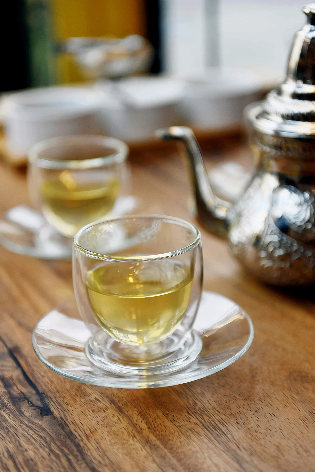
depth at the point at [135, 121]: 0.91 meters
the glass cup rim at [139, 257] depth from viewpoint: 0.43 meters
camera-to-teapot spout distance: 0.58 meters
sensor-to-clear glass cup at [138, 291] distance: 0.45 meters
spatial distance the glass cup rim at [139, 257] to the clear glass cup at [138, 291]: 0.03 meters
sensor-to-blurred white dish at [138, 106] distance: 0.90 meters
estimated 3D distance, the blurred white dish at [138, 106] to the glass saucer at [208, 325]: 0.47 meters
